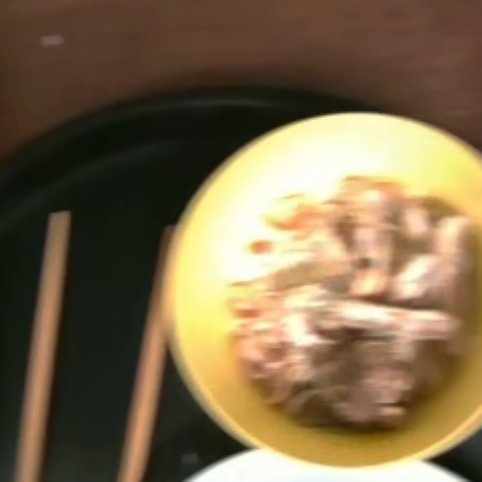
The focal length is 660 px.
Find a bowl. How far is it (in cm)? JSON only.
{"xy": [329, 146], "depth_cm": 23.7}
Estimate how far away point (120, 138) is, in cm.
29.5
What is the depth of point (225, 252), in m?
0.263
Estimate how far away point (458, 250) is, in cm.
23.0
